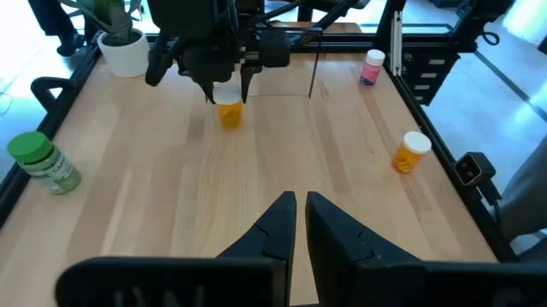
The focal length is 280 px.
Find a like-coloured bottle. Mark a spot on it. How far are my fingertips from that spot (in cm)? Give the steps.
Where the fingertips would meet: pixel (302, 204), depth ~ 11.0 cm
Like-coloured bottle: pixel (410, 152), depth ~ 45.7 cm
Ahead = object depth - fingertip depth = 45.7 - 11.0 = 34.7 cm
Right of the fingertips ~ 21.2 cm
Down from the fingertips ~ -2.6 cm
Distance = sqrt(ahead**2 + right**2 + down**2) = sqrt(34.7**2 + 21.2**2 + (-2.6)**2) = 40.7 cm
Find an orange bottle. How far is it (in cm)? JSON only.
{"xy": [229, 112], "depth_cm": 45.7}
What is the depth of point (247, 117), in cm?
50.6
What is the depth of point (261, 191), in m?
0.41
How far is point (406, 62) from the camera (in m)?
0.78
